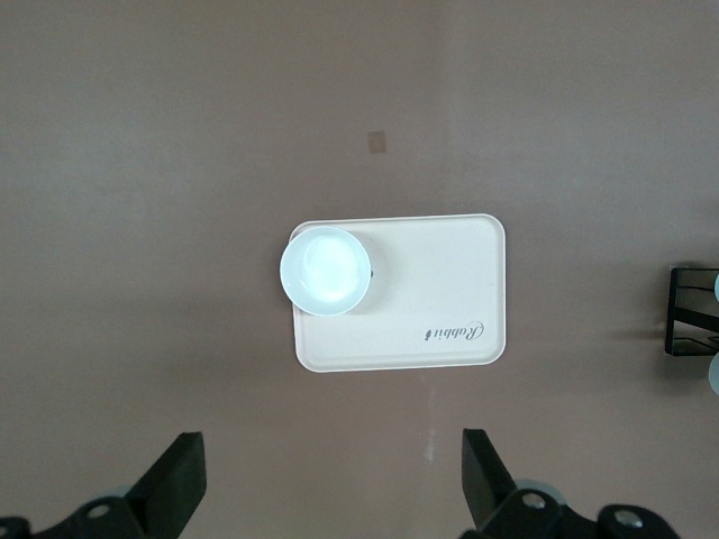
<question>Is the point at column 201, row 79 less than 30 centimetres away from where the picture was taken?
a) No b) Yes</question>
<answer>a</answer>
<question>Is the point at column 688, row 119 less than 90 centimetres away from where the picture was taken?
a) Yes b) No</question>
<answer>a</answer>
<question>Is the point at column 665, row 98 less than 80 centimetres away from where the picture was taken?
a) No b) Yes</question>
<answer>b</answer>
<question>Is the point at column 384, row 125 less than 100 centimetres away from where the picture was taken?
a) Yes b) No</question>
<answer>a</answer>
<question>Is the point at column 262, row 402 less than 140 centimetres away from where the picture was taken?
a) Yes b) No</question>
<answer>a</answer>
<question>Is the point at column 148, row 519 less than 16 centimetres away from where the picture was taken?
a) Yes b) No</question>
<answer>a</answer>
